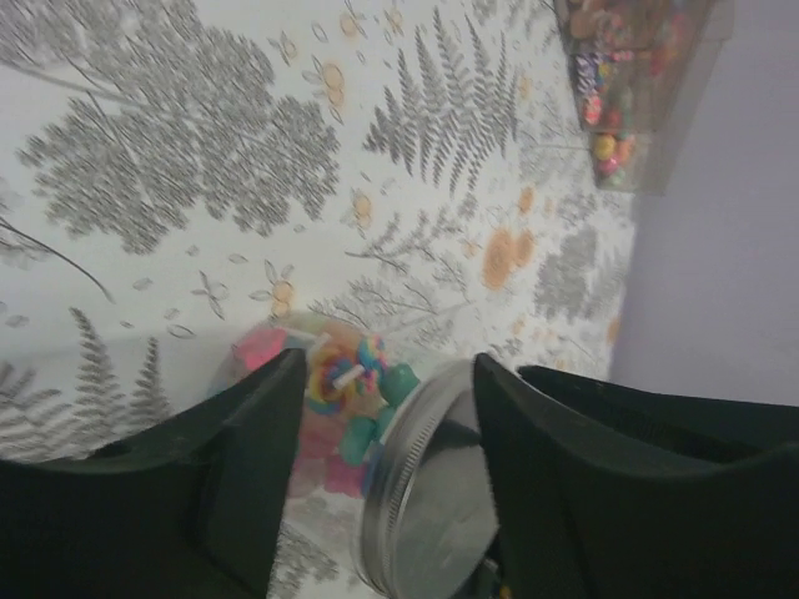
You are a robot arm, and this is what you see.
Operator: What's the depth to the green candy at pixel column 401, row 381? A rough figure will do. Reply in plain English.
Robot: The distance between the lens and the green candy at pixel column 401, row 381 is 162 mm.
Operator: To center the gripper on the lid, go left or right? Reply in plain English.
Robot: In the photo, the lid is found to the right of the gripper.
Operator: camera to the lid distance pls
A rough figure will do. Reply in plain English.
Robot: From the lens, the lid is about 151 mm away.
